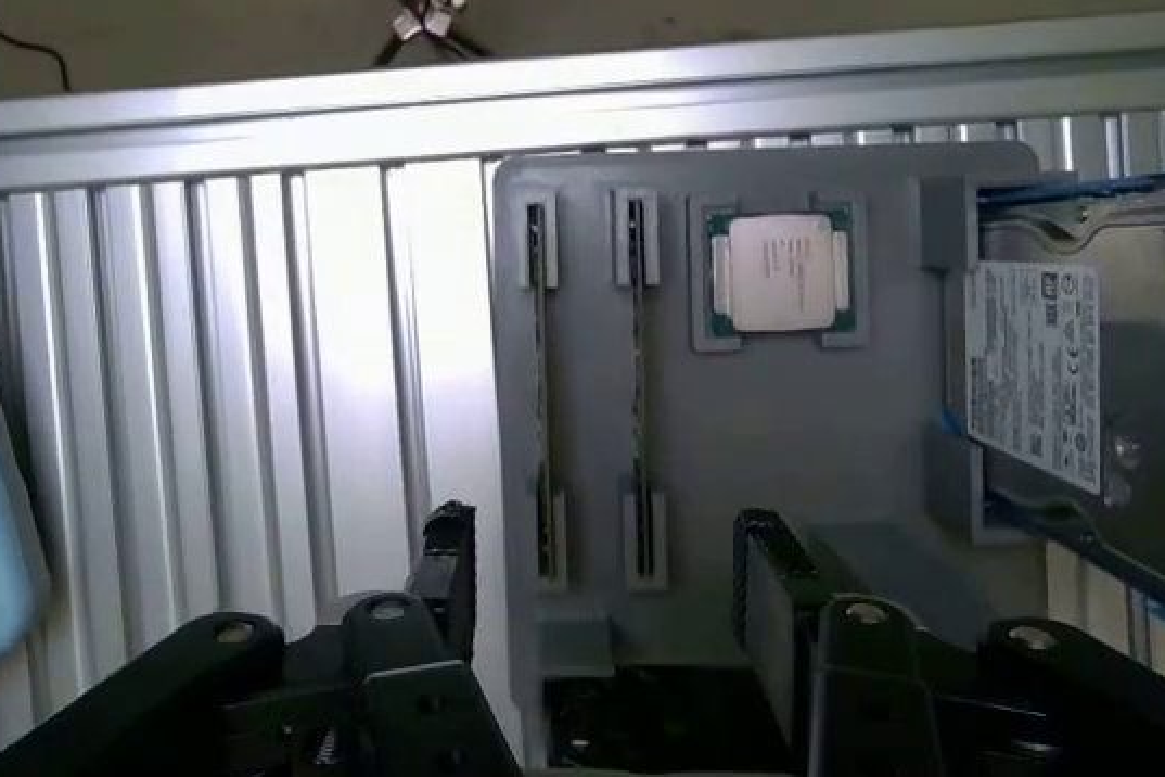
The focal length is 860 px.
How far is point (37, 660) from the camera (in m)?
0.337
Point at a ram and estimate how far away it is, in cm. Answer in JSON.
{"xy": [638, 393], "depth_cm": 31.8}
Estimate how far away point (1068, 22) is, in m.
0.323
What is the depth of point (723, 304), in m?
0.311
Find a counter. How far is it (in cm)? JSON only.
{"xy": [224, 370], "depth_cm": 33.4}
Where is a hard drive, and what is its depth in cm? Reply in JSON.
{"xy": [1057, 370], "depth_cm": 24.3}
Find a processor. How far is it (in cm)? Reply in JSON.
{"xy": [779, 272], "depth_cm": 30.9}
